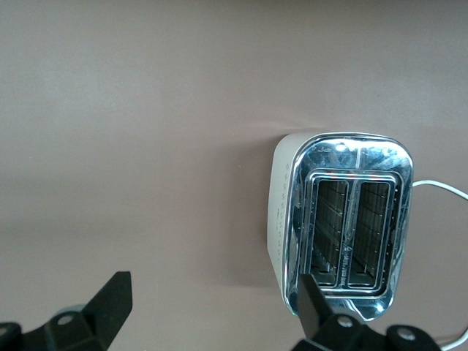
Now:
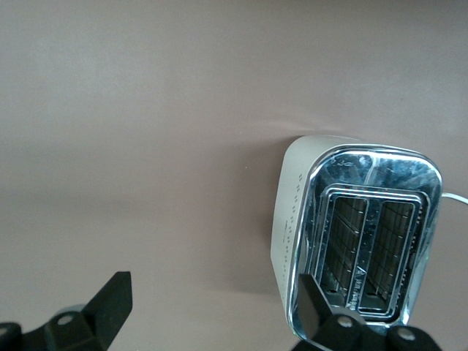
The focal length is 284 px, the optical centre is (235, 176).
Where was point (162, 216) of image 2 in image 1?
[164, 216]
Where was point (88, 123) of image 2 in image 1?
[92, 133]
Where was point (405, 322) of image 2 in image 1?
[392, 294]
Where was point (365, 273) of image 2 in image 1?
[351, 249]
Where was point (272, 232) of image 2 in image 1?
[267, 225]
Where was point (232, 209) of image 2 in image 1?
[229, 206]
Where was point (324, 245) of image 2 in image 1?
[312, 225]
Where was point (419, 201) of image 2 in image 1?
[393, 180]
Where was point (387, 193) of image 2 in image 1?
[365, 175]
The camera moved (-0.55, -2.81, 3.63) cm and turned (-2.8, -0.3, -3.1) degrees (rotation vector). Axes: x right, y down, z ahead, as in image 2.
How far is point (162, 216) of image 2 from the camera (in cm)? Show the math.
In image 1: (164, 216)
Lens distortion: small
With the camera's turn undone = (164, 216) rotated by (2.8, 0.3, 3.1) degrees = (164, 198)
Shift in y = 198 - 216 = -18 px
Pixels from centre = 198 - 176 = 22 px
Depth = (focal length * move down - pixels from centre * move ahead) / shift = (284 * (-2.81) - 22 * 3.63) / (-18) = (-798.04 - 79.86) / (-18) = -877.9 / (-18) = 48.8 cm
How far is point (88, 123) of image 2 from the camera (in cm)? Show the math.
In image 1: (92, 133)
Lens distortion: small
With the camera's turn undone = (92, 133) rotated by (2.8, 0.3, 3.1) degrees = (95, 111)
Shift in y = 111 - 123 = -12 px
Pixels from centre = 111 - 176 = -65 px
Depth = (focal length * move down - pixels from centre * move ahead) / shift = (284 * (-2.81) - (-65) * 3.63) / (-12) = (-798.04 - (-235.95)) / (-12) = -562.09 / (-12) = 46.8 cm
